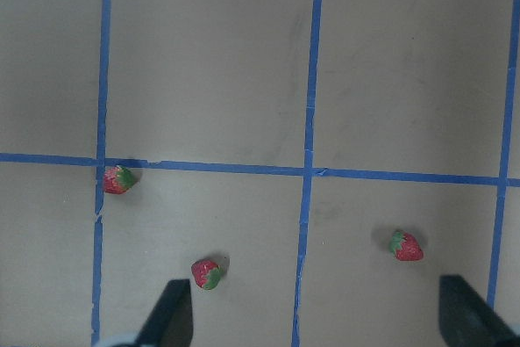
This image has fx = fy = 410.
Input: Which way to the red strawberry near [404, 246] from the tool tip, left or right?
Output: right
Input: How far must I push the gripper forward so the fingertips line up with the red strawberry near [404, 246]? Round it.
Output: approx. 30 cm
